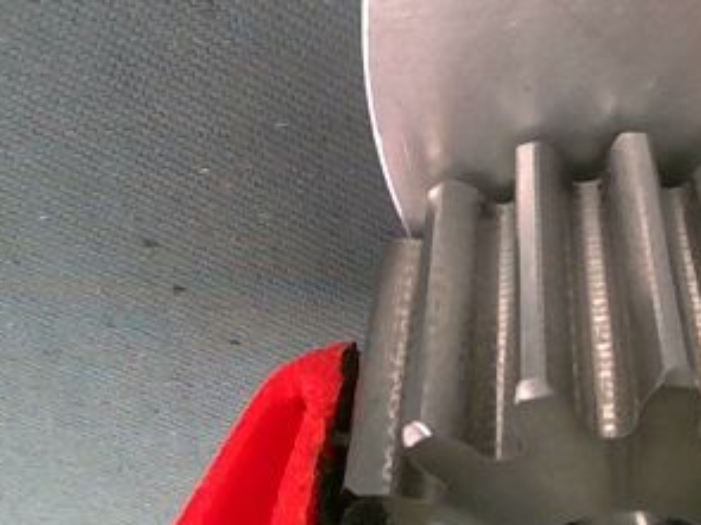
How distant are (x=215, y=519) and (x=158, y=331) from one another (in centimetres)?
5.3

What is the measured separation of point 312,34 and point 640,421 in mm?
49

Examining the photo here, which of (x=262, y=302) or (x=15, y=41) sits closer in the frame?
(x=15, y=41)

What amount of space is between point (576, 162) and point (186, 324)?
58 mm

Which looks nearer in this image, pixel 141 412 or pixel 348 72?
pixel 348 72

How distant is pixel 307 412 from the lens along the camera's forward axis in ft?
0.285

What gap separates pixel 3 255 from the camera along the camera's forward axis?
11.9 cm

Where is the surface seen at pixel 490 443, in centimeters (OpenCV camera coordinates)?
(1.1, 1.4, 7.2)

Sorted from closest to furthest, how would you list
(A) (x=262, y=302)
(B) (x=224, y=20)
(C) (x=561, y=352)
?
(C) (x=561, y=352) < (B) (x=224, y=20) < (A) (x=262, y=302)

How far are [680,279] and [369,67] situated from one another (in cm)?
3.5

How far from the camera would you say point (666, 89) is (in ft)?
0.272

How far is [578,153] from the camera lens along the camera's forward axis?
0.089 metres

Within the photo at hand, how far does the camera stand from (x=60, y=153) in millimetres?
107

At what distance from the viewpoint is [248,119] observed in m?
0.100

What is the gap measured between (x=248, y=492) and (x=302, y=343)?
46 millimetres

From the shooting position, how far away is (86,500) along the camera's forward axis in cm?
15.5

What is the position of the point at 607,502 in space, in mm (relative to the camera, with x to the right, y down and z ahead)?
(20, 19, 74)

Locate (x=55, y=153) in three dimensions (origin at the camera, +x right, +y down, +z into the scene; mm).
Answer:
(-31, -12, 107)

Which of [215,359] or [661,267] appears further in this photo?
[215,359]

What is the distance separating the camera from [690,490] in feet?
0.234

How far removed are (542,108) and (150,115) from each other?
42mm

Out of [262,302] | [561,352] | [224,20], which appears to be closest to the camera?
[561,352]

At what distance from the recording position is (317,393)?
0.291 feet
